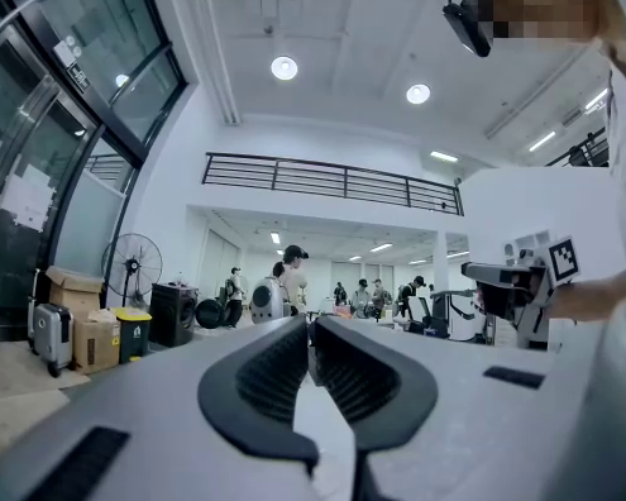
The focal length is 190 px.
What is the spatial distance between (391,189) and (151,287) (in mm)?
5094

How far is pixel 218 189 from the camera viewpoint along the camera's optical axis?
141.62 inches

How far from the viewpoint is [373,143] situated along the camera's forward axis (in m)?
4.43

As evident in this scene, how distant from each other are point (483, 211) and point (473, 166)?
3.55 m

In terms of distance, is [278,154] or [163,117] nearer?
[163,117]

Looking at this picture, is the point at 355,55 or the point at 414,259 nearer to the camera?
the point at 355,55

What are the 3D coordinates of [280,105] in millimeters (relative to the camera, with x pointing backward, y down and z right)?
(-4104, -3771, -864)

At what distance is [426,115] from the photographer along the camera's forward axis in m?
4.60

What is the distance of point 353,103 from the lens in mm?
4346

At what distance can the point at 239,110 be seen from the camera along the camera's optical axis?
3.98 meters

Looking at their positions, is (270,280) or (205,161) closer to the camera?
(270,280)

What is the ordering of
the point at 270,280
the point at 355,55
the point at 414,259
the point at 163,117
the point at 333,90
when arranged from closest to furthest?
the point at 270,280 < the point at 163,117 < the point at 355,55 < the point at 333,90 < the point at 414,259

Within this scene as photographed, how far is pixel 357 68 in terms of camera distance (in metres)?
3.53

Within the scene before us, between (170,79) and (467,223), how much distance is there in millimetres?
7164

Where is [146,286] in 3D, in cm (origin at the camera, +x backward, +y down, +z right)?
(-236.3, 62.2, -252.9)

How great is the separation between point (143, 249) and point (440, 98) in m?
7.78

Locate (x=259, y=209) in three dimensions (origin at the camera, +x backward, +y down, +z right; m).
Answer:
(-3.600, -0.798, -1.047)

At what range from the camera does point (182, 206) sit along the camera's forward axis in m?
3.27

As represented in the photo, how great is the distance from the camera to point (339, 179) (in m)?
4.03

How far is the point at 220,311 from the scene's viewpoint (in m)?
2.91

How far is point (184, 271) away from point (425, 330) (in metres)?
4.55

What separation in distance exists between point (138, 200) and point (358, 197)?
4063 millimetres

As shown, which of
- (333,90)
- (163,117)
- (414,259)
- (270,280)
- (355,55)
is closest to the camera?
(270,280)
